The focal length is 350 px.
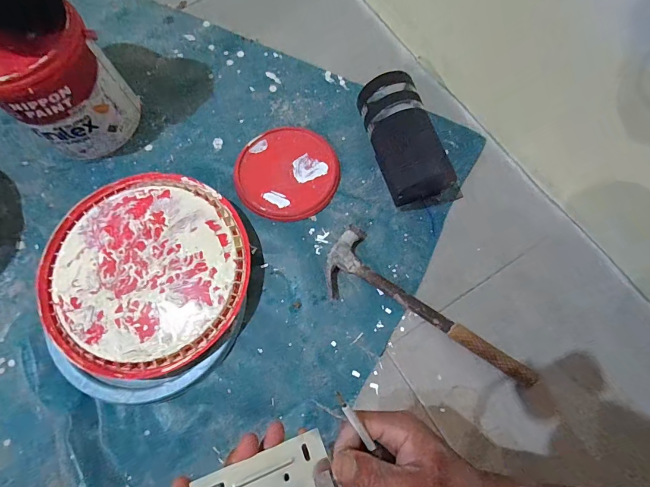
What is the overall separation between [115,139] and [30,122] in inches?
4.64

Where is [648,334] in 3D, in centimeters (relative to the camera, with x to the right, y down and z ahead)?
(48.8, 13.7, 53.3)

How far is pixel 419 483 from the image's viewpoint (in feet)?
0.880

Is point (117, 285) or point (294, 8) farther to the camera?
point (294, 8)

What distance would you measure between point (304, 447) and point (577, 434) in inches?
16.53

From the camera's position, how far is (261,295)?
564 mm

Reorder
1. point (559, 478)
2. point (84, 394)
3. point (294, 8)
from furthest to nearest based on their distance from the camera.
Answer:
point (294, 8) > point (84, 394) > point (559, 478)

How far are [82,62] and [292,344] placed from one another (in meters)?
0.522

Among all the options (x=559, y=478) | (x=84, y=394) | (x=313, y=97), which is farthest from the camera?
(x=313, y=97)

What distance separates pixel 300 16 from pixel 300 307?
0.623m

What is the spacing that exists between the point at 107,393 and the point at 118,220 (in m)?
0.260

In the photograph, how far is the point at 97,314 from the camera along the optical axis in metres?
0.520

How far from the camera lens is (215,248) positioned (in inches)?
21.51

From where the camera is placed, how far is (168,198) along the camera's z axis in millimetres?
575

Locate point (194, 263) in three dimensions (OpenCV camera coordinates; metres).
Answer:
(-0.200, 0.031, 0.541)

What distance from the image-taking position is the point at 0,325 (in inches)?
21.77

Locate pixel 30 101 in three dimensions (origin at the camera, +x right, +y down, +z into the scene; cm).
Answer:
(-42.2, -20.4, 50.7)

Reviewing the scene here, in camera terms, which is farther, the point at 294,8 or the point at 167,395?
the point at 294,8

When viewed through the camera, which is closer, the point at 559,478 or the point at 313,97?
the point at 559,478

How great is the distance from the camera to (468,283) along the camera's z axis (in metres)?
0.559

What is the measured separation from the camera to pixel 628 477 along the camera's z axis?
45.9 centimetres

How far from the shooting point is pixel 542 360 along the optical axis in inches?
20.52

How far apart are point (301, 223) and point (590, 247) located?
0.465 metres
